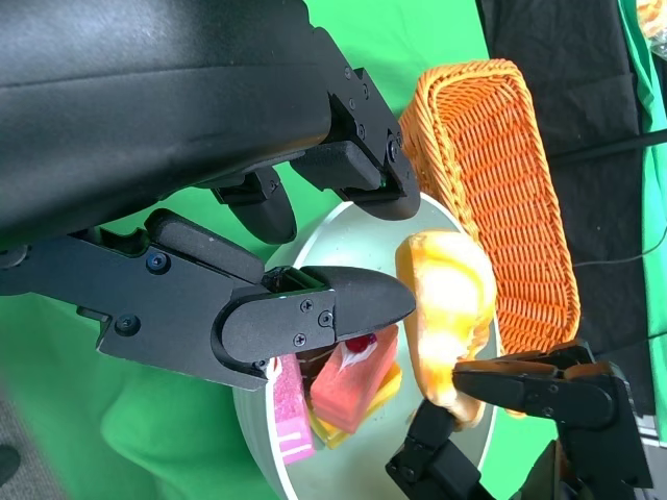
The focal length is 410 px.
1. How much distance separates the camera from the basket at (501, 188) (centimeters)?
44.9
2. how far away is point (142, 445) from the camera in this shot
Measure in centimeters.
22.4
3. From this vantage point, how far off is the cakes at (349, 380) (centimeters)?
27.5
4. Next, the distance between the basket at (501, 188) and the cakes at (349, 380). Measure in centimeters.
29.1
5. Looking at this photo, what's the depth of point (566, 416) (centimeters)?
18.0
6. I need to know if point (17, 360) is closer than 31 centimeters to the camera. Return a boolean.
true
